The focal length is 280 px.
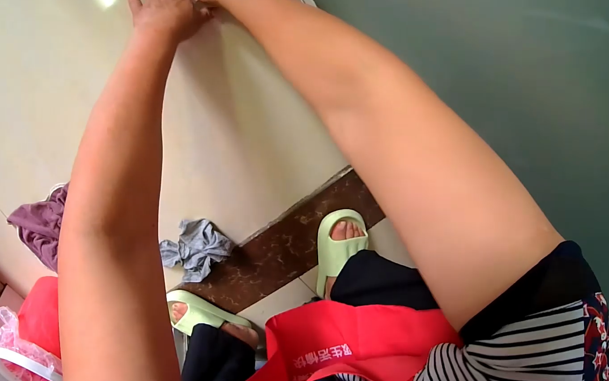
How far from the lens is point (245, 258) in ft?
1.825

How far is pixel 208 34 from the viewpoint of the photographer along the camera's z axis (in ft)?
1.166

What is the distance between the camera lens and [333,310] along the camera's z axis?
1.392 ft

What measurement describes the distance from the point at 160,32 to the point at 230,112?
20.6cm

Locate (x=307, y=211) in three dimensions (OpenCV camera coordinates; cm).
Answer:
(0.7, 4.2, 54.5)

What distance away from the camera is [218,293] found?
0.577 meters

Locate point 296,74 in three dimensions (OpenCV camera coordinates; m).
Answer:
(-0.005, -0.097, 0.215)

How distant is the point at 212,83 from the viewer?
0.387 metres

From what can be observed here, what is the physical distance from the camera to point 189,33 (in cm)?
27.2

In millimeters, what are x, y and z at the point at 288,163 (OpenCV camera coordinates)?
(-28, -47, 486)

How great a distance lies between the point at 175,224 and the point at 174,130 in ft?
0.600

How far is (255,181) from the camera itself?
48.8 cm

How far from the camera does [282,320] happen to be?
468mm

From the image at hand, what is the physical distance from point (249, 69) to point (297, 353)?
1.658 feet

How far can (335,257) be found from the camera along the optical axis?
545mm

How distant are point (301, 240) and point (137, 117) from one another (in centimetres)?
44.0
